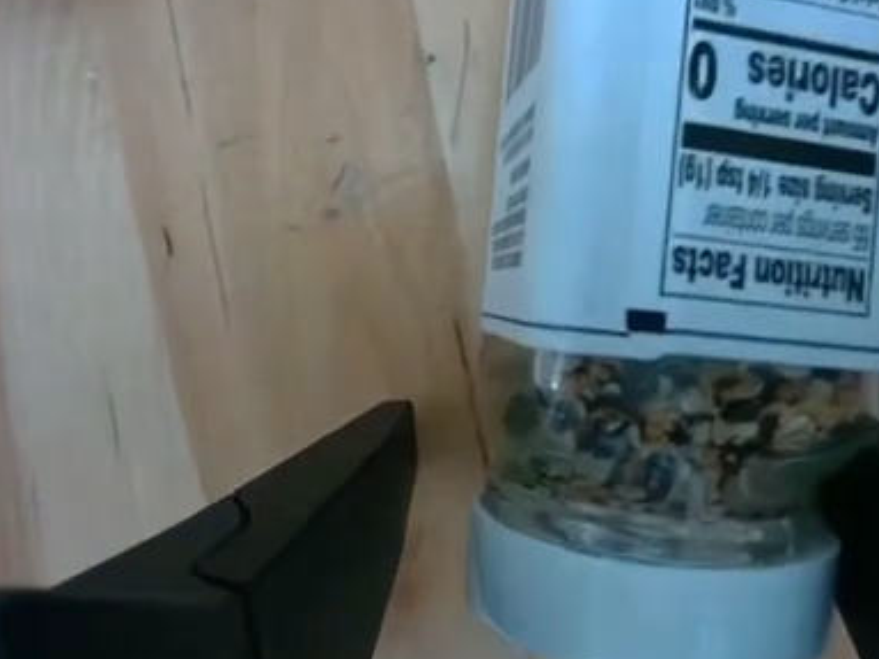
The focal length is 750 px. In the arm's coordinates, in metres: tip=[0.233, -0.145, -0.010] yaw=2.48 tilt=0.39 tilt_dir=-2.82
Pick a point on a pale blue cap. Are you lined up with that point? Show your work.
Pale blue cap: at (655, 618)
Spot straight below the gripper: (603, 428)
Error right in the picture ≈ -0.007 m (measured parallel to the ground, though from here the point appears right of the landing spot)
Error up in the picture ≈ -0.011 m
Picture right, in the arm's axes = (cos(yaw), sin(yaw)) = (cos(2.48), sin(2.48)) = (-0.789, 0.614)
Picture up, in the arm's axes = (-sin(yaw), cos(yaw)) = (-0.614, -0.789)
Move = error right · picture right + error up · picture up = -0.007 · (-0.789, 0.614) + (-0.011) · (-0.614, -0.789) = (0.012, 0.004) m
Goal = tip + move = (0.233, -0.145) + (0.012, 0.004) = (0.245, -0.141) m
Distance to move = √(0.012² + 0.004²) = 0.013 m
Lined up (within 0.02 m)? 0.013 < 0.02, so yes
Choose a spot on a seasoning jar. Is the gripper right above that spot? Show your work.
Seasoning jar: at (712, 180)
Spot straight below the gripper: (603, 428)
Error right in the picture ≈ -0.001 m
Error up in the picture ≈ 0.032 m
Picture right, in the arm's axes = (cos(yaw), sin(yaw)) = (cos(2.48), sin(2.48)) = (-0.789, 0.614)
Picture up, in the arm's axes = (-sin(yaw), cos(yaw)) = (-0.614, -0.789)
Move = error right · picture right + error up · picture up = -0.001 · (-0.789, 0.614) + 0.032 · (-0.614, -0.789) = (-0.019, -0.026) m
Goal = tip + move = (0.233, -0.145) + (-0.019, -0.026) = (0.214, -0.171) m
Distance to move = √((-0.019)² + (-0.026)²) = 0.032 m
Lined up (within 0.02 m)? 0.032 ≥ 0.02, so no
